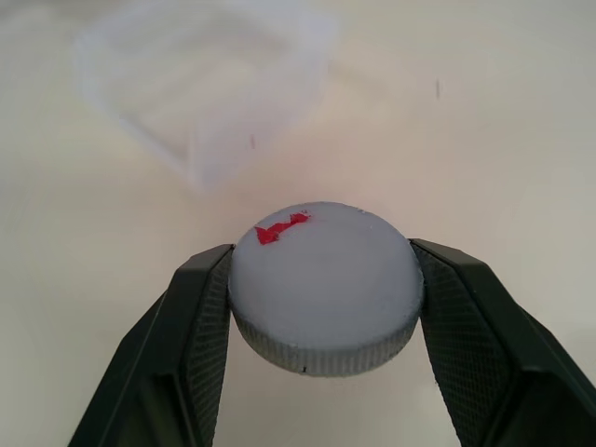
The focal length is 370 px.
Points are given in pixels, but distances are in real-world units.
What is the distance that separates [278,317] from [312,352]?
10 millimetres

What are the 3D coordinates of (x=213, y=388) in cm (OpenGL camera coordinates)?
(-1.5, -3.3, -7.2)

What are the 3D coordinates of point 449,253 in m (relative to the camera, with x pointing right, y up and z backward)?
(0.036, -0.008, -0.084)

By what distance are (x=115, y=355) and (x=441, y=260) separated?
6.7 cm

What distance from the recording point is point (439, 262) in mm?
81

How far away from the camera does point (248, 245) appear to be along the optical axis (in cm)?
9.5

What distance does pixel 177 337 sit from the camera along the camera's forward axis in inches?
2.42

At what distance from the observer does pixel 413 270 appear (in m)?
0.09

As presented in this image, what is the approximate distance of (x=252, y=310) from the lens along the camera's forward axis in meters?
0.08

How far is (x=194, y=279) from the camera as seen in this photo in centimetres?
7.4

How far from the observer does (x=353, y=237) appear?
0.310ft

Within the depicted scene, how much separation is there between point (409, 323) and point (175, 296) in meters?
0.05

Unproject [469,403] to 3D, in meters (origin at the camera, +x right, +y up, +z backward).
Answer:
(0.034, -0.034, -0.068)

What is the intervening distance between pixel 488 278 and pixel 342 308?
0.03 meters

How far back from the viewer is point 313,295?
82 mm

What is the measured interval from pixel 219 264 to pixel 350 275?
0.100 feet

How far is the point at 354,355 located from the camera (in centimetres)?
7.5
